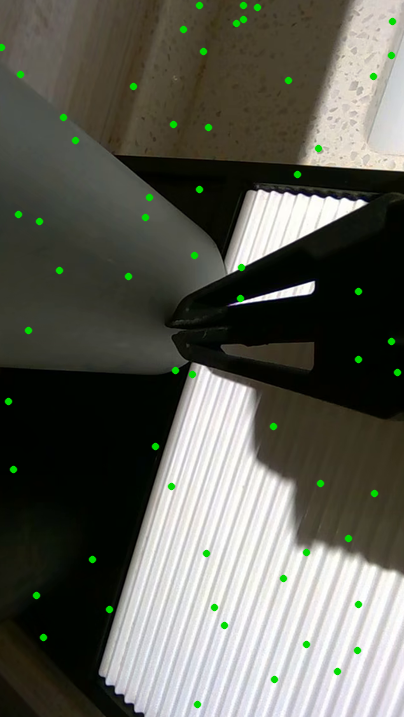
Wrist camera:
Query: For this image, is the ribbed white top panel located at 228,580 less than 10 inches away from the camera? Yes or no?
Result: Yes
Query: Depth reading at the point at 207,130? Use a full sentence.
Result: The z-distance from the camera to the point at 207,130 is 9.3 inches.
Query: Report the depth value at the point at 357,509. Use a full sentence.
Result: In this image, the depth of the point at 357,509 is roughly 4.7 inches.
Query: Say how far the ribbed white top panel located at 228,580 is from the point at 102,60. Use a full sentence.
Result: Between the ribbed white top panel located at 228,580 and the point at 102,60, the distance is 9.3 inches.
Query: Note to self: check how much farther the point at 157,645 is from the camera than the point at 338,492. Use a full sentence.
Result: Along the optical axis, the point at 157,645 lies beyond the point at 338,492 by 1.0 inches.
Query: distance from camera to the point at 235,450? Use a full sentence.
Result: Looking through the camera, the point at 235,450 is about 5.5 inches away.
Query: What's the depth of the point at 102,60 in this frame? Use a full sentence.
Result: The distance from the camera to the point at 102,60 is 7.9 inches.
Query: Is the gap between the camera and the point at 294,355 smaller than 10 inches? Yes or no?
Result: Yes
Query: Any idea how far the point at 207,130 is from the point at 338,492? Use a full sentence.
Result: The real-world distance between the point at 207,130 and the point at 338,492 is approximately 8.3 inches.
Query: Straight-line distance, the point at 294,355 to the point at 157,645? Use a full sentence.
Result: The point at 157,645 lies at a distance from the point at 294,355 of about 4.6 inches.
